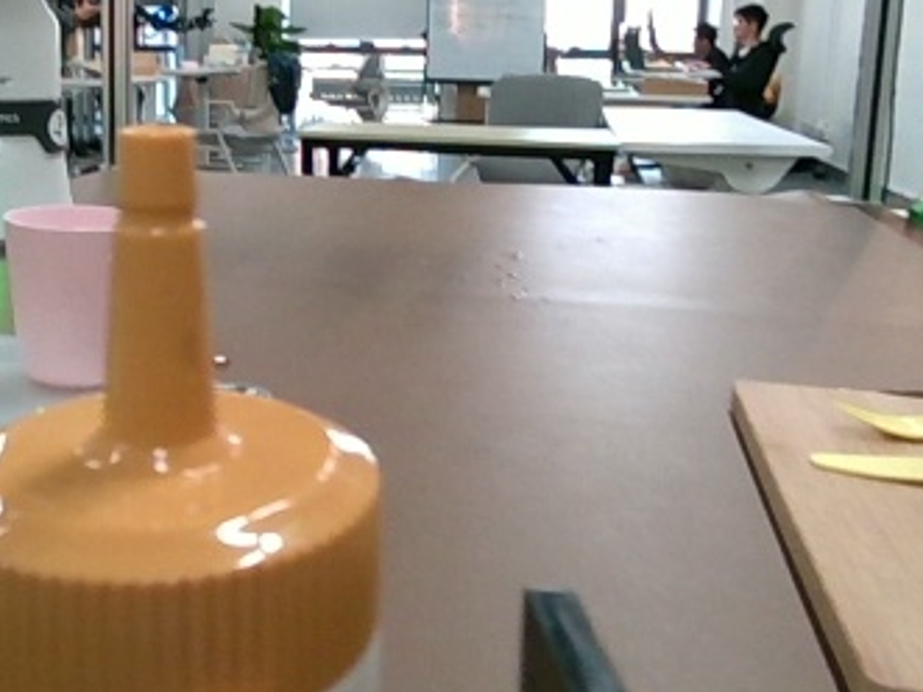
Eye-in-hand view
<question>How far apart sideways are the gripper tips and the bottle @ x=160, y=671, and in what direction?</question>
<answer>left 0.7 centimeters</answer>
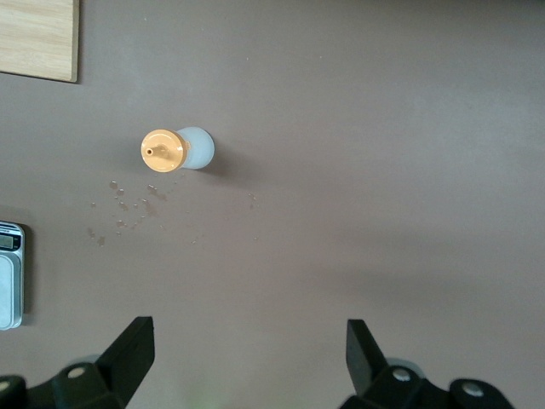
<question>How far apart sideways are the gripper tips and the bottle @ x=174, y=149, and in what direction?</question>
<answer>left 11.0 centimeters</answer>
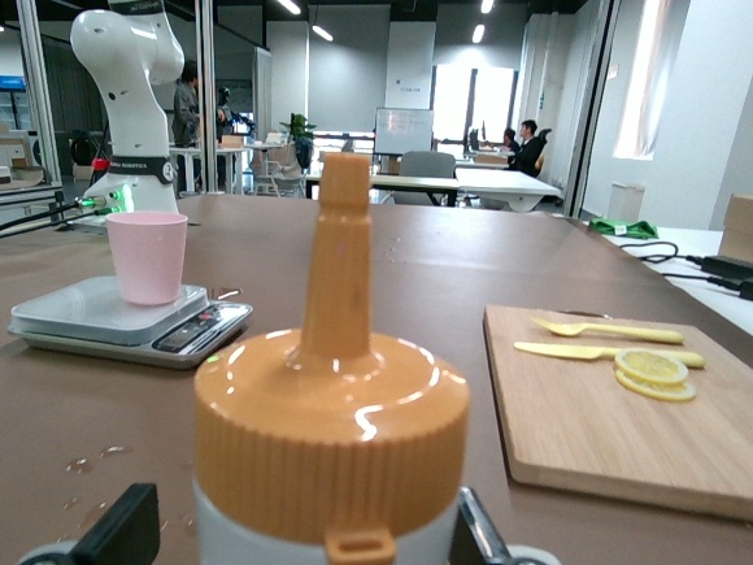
<question>How far apart sideways are the gripper tips and the pink cup @ x=147, y=255, and in what direction?</question>
<answer>left 16.8 centimeters</answer>
